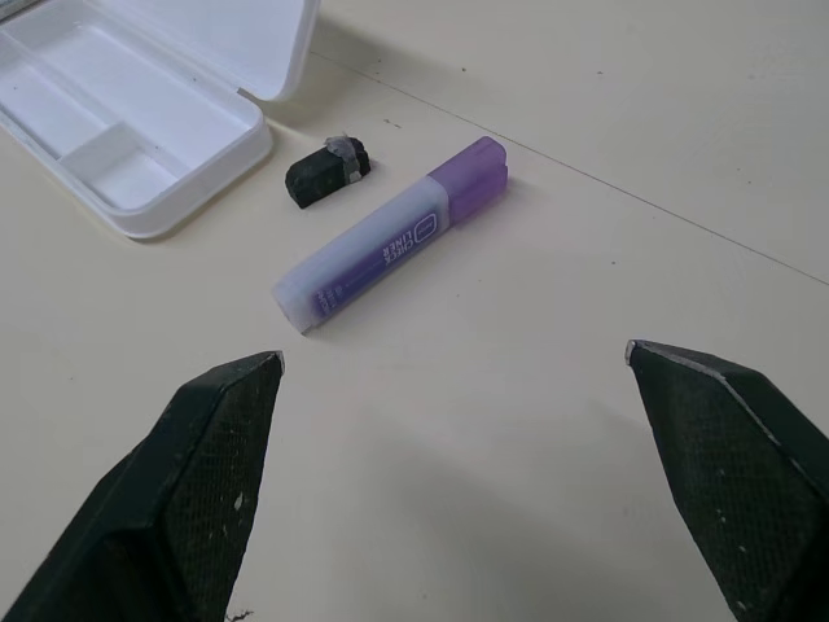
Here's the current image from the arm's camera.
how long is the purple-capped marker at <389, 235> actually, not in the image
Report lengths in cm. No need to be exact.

11 cm

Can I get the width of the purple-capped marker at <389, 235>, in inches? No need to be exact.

1 in

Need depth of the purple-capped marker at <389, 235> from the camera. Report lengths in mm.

197 mm

